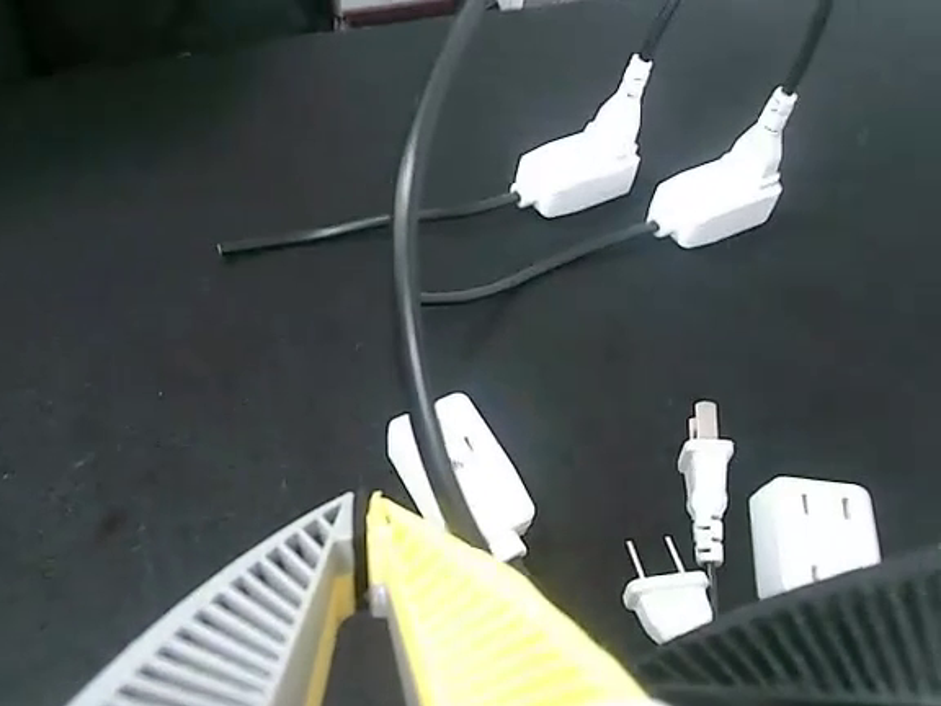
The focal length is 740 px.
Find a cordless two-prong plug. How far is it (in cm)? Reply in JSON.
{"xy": [664, 592], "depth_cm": 21.8}
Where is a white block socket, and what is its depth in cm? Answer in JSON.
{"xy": [811, 531], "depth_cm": 22.2}
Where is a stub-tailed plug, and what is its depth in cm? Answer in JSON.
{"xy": [701, 478], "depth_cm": 23.7}
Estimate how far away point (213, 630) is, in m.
0.093
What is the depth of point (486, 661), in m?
0.086
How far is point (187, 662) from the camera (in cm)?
8.8
